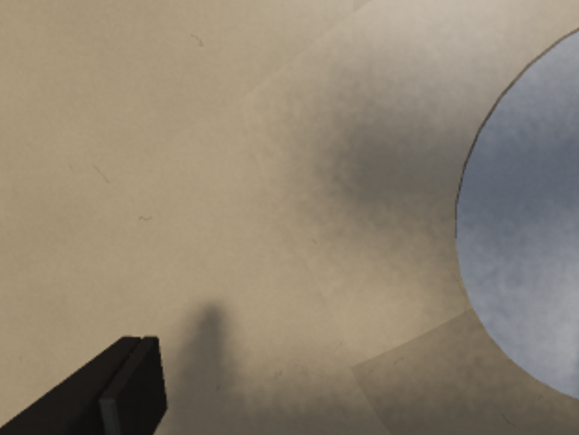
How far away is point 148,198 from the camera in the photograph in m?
0.152

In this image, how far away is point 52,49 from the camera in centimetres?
14.6

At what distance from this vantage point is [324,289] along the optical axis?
151mm

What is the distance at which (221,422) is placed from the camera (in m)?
0.167
